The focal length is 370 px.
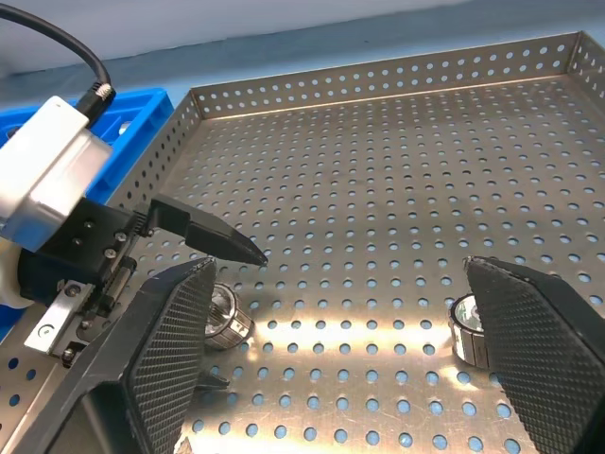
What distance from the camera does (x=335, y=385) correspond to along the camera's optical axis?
7.90 inches

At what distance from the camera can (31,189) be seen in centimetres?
12.2

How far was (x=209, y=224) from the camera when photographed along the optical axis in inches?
8.93

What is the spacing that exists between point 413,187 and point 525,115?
0.14m

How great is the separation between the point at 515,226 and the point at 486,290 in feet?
0.62

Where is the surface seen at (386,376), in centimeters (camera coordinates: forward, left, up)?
(19.9, -4.9, -8.0)

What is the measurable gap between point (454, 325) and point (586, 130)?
0.24 metres

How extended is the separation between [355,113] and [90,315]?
0.32 metres

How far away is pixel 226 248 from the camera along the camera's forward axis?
9.13 inches

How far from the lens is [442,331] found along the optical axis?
8.28 inches

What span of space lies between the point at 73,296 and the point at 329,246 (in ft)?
0.53

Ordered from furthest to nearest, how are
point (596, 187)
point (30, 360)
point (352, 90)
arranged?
point (352, 90), point (596, 187), point (30, 360)

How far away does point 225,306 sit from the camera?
226 millimetres

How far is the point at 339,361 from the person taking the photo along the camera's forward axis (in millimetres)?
209

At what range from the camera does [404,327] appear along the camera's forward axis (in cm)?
21.6

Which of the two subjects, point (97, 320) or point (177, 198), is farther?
point (177, 198)

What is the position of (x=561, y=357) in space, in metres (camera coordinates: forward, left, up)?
(0.067, -0.049, -0.024)

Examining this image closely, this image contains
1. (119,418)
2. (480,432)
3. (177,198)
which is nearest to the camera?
(119,418)

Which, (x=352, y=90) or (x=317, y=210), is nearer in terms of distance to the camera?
(x=317, y=210)

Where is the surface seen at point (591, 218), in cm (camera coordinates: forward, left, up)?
(24.7, -19.9, 0.6)

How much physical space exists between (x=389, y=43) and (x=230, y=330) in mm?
450

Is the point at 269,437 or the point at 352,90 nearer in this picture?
the point at 269,437

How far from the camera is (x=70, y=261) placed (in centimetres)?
17.1
